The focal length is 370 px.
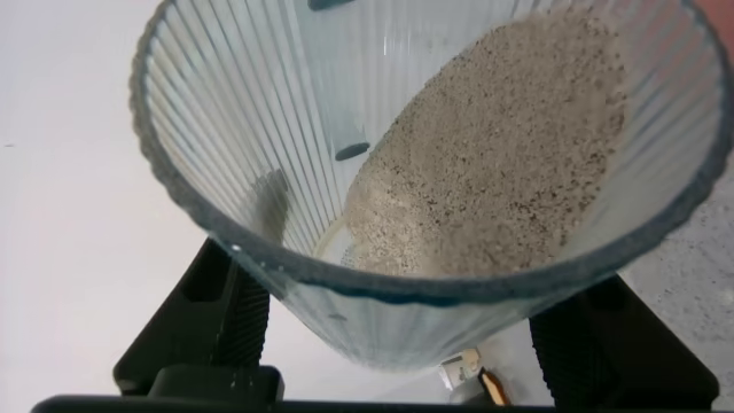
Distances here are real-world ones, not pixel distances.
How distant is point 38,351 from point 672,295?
0.81 meters

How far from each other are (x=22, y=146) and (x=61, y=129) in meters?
0.05

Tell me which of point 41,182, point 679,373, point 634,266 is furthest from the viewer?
point 41,182

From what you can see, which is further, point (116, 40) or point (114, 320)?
point (114, 320)

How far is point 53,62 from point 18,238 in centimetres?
24.6

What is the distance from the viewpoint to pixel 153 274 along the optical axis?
1.746ft

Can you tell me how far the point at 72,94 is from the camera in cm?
38.0

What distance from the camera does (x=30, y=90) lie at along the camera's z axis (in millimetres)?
371

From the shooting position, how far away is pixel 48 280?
50.6 cm

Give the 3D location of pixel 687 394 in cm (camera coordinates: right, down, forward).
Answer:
(5.5, 3.2, 6.2)

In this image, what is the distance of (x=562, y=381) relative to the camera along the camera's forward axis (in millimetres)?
83

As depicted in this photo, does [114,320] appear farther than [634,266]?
Yes

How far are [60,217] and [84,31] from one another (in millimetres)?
240

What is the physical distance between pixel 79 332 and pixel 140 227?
239 millimetres

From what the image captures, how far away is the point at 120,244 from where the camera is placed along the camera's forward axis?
494 mm

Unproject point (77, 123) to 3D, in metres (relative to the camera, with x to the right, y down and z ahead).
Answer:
(-0.306, -0.089, 0.397)

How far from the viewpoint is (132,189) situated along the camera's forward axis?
45.2cm

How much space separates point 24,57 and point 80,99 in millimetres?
53

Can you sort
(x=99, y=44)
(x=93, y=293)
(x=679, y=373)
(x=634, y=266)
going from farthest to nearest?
1. (x=93, y=293)
2. (x=99, y=44)
3. (x=634, y=266)
4. (x=679, y=373)

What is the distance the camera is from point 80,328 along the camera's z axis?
1.855 feet

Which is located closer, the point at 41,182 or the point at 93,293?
the point at 41,182

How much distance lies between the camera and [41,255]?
48.3cm

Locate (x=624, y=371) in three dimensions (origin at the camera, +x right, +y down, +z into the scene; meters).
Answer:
(0.047, 0.030, 0.065)
